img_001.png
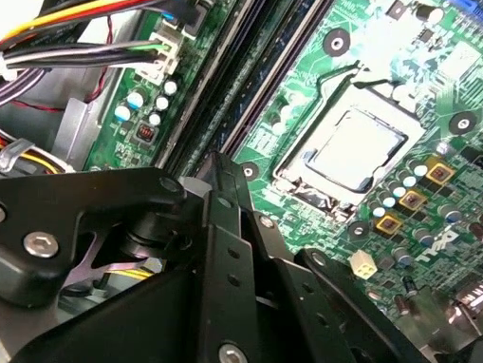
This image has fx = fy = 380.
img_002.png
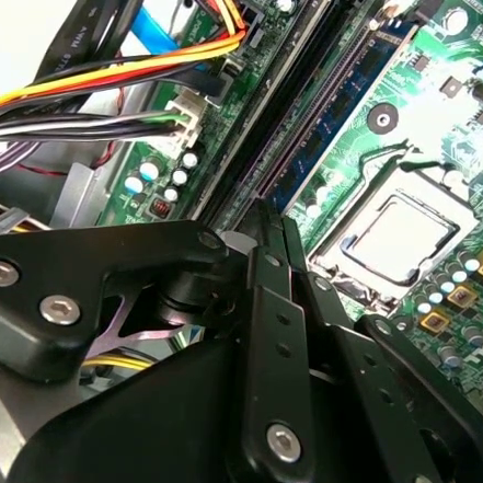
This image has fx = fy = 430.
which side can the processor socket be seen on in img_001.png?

Right

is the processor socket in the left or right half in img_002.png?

Right

